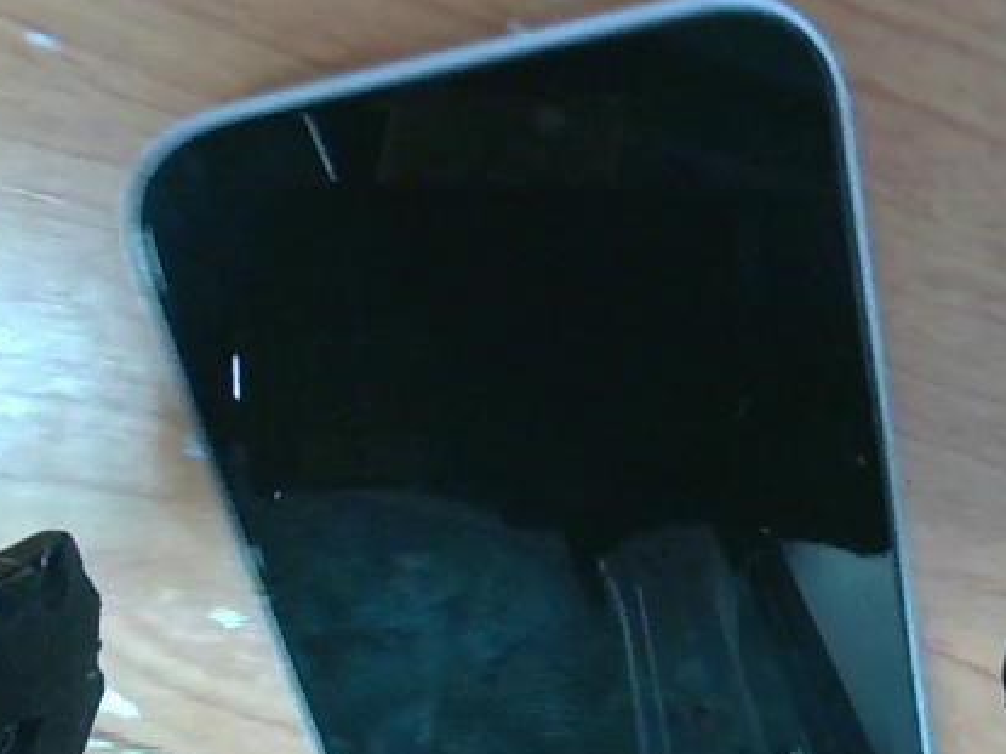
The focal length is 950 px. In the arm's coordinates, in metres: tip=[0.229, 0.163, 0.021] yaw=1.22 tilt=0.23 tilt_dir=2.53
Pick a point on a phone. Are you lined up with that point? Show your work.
Phone: pixel (515, 304)
Spot straight below the gripper: (554, 539)
Error right in the image ≈ -0.004 m
Error up in the image ≈ 0.027 m
Image right, in the arm's axes = (cos(yaw), sin(yaw)) = (cos(1.22), sin(1.22)) = (0.344, 0.939)
Image up, in the arm's axes = (-sin(yaw), cos(yaw)) = (-0.939, 0.344)
Move = error right × image right + error up × image up = -0.004 × (0.344, 0.939) + 0.027 × (-0.939, 0.344) = (-0.027, 0.006) m
Target = tip + move = (0.229, 0.163) + (-0.027, 0.006) = (0.202, 0.169) m
Length of the move = √((-0.027)² + 0.006²) = 0.028 m
Lined up (within 0.02 m)? 0.028 ≥ 0.02, so no
